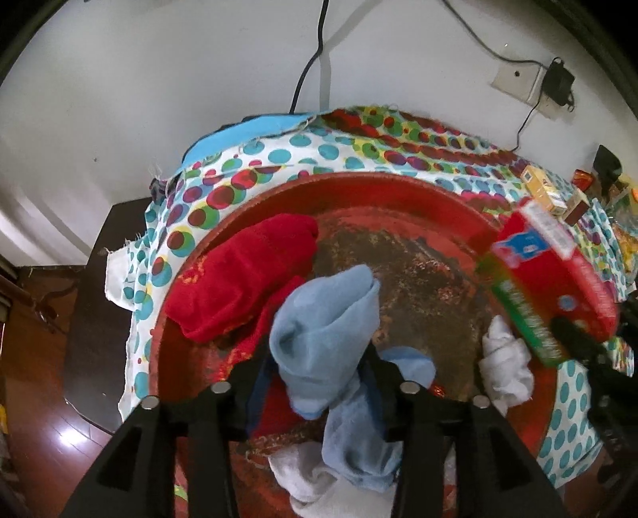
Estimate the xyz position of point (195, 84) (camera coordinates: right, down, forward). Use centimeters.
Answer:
(-17.7, -28.2, 24.6)

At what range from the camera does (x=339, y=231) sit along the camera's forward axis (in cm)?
21.8

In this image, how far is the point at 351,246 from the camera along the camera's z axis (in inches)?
8.33

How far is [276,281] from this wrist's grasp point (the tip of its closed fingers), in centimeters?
4.1

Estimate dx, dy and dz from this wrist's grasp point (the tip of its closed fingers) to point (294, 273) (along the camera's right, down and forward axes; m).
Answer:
(-0.012, -0.036, 0.021)

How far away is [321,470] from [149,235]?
0.416 meters

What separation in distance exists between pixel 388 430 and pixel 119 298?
1.470 feet

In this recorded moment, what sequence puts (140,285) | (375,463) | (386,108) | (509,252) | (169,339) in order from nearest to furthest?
(375,463) < (509,252) < (169,339) < (386,108) < (140,285)

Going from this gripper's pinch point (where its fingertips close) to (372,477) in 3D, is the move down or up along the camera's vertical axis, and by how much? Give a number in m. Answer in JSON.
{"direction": "down", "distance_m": 0.067}

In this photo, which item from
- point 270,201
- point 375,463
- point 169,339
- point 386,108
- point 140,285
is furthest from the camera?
point 140,285

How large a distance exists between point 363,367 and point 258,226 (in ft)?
0.339

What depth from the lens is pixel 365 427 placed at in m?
0.102

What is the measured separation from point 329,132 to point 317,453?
31.7 cm

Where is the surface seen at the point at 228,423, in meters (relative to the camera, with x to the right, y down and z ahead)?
(-0.028, 0.048, 0.065)

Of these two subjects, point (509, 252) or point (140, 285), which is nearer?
point (509, 252)

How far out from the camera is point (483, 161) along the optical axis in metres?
0.282

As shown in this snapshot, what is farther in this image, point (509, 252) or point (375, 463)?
point (509, 252)

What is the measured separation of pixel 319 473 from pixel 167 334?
0.130 metres

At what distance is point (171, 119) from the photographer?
0.295 meters

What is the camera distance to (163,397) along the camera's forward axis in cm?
12.2

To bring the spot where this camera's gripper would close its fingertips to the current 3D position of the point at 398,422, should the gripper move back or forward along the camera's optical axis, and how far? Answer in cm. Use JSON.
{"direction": "back", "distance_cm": 6.6}

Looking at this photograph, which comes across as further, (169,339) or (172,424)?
(169,339)

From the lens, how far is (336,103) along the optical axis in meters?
0.294

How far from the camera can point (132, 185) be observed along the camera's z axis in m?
0.416

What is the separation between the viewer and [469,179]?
10.26 inches

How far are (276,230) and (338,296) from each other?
0.071 meters

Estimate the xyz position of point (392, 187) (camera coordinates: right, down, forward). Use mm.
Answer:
(72, -81, 207)
